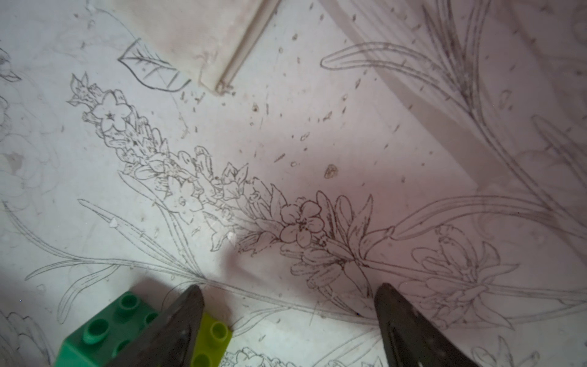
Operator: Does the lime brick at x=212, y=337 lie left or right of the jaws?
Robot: Easy: left.
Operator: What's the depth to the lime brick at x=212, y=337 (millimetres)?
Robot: 106 mm, roughly.
